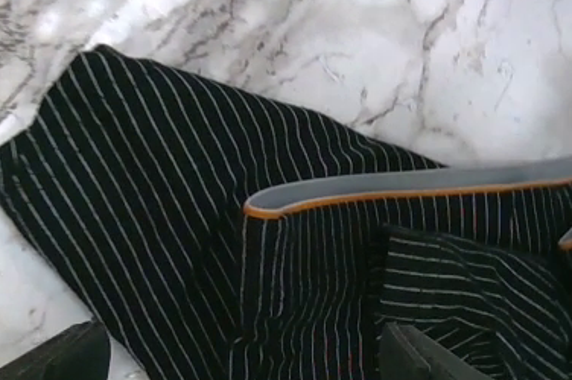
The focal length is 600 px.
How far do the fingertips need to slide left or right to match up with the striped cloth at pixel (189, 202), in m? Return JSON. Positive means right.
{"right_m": -0.018}
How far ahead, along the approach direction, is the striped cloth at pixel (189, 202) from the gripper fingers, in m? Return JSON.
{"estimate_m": 0.054}
